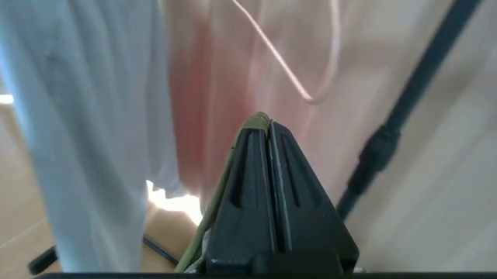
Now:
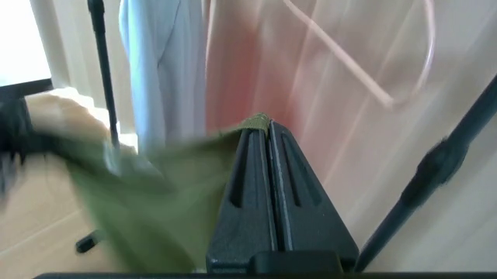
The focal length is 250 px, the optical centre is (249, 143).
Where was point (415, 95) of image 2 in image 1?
[364, 82]
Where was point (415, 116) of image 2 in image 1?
[366, 102]
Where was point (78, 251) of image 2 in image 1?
[32, 273]
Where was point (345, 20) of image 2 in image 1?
[293, 9]
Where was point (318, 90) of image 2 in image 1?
[273, 81]
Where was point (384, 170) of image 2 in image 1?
[342, 157]
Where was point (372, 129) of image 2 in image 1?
[327, 117]
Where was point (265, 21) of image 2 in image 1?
[214, 12]
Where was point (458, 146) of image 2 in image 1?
[393, 132]
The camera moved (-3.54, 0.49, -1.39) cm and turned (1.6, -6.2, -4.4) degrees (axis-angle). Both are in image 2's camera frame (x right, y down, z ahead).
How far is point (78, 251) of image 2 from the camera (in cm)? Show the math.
Same point in image 1: (32, 273)
Lens distortion: too large to triangulate
Depth by eye ~ 83.8 cm
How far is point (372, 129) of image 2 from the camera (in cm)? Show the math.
Same point in image 1: (327, 117)
Lens distortion: small
Corrected for the turn = (327, 117) rotated by (-1.6, 6.2, 4.4) degrees = (359, 130)
Parallax in x = 359 - 372 = -13 px
Pixels from centre = 359 - 249 = 110 px
Depth = (focal length * move right - pixels from centre * move ahead) / parallax = (250 * (-3.54) - 110 * (-1.39)) / (-13) = (-885 - (-152.9)) / (-13) = -732.1 / (-13) = 56.3 cm
